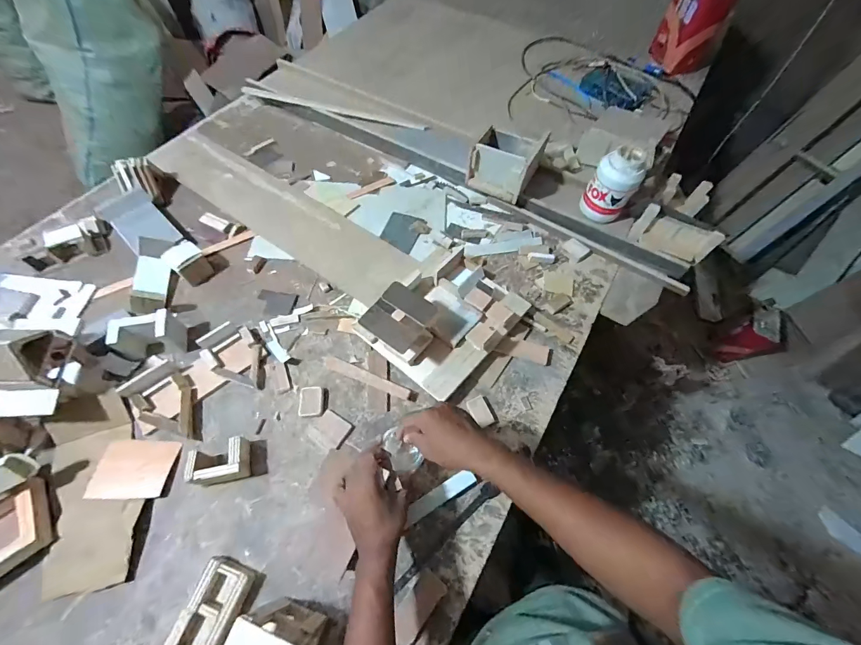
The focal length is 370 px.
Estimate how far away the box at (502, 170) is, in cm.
88.6
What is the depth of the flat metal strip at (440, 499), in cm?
59.6
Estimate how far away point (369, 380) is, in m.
0.685
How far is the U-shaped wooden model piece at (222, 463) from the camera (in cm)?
60.0
